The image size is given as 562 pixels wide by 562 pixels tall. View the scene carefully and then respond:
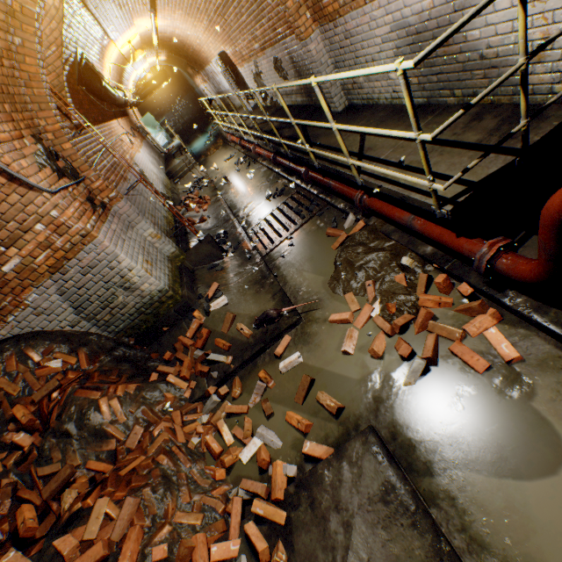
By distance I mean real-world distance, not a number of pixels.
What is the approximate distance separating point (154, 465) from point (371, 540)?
2.30m

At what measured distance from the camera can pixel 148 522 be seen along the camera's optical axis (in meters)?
2.71

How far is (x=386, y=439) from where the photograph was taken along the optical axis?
8.32ft

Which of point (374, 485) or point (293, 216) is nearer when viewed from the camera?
point (374, 485)

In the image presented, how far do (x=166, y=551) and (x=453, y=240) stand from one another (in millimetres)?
3916

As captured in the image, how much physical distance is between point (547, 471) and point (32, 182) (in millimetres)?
5405

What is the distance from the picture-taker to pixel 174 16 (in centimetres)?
848

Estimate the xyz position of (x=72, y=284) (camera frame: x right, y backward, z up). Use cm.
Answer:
(-302, -407, -6)

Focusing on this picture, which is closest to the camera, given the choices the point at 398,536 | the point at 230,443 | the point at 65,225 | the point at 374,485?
the point at 398,536

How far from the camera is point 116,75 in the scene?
1116 centimetres

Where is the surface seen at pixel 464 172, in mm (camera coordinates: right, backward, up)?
(1484, -2277, 879)

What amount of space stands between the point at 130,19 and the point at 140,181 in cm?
539

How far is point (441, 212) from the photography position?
255 cm

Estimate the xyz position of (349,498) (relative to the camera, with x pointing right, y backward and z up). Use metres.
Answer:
(0.56, -2.30, -1.78)

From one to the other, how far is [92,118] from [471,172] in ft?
27.6

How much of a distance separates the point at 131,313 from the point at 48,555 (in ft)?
9.48

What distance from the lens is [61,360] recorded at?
414cm

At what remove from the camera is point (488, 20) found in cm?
253

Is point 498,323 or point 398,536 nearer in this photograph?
point 398,536

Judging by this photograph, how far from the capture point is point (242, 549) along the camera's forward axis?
8.21ft

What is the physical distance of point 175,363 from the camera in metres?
4.61

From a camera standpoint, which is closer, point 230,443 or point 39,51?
point 230,443

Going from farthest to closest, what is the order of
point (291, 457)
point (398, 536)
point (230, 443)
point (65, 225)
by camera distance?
point (65, 225) > point (230, 443) > point (291, 457) > point (398, 536)
